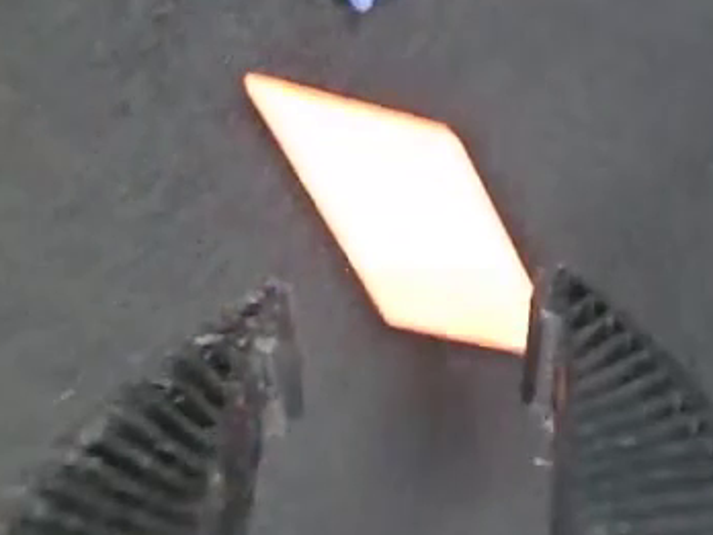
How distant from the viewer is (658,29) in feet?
0.520

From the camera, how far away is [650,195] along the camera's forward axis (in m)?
0.171

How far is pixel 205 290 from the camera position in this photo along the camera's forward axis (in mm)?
158

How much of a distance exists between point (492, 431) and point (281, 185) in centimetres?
6.6

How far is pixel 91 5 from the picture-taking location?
5.34 inches

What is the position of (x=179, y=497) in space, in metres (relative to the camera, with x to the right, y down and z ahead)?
(-0.017, 0.023, 0.095)

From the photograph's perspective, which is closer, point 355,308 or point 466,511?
point 355,308

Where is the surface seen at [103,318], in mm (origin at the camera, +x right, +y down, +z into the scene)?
(-42, 8, 155)

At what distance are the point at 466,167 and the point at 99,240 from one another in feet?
0.201

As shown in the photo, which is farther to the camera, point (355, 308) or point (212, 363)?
point (355, 308)

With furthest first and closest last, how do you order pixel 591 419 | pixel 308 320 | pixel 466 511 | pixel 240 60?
pixel 466 511 → pixel 308 320 → pixel 240 60 → pixel 591 419

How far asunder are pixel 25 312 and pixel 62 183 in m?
0.023

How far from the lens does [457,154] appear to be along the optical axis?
155mm

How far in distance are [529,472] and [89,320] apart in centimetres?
9.1

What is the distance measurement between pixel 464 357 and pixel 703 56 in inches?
2.74

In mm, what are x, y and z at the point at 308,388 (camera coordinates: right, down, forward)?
(-9, 22, 170)

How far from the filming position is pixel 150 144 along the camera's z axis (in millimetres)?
146

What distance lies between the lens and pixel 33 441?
0.530ft

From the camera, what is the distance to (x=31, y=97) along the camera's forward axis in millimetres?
139

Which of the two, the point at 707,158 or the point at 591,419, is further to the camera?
the point at 707,158

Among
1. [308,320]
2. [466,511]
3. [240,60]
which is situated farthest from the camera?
[466,511]

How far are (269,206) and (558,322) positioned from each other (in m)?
0.057

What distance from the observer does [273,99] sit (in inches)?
5.69
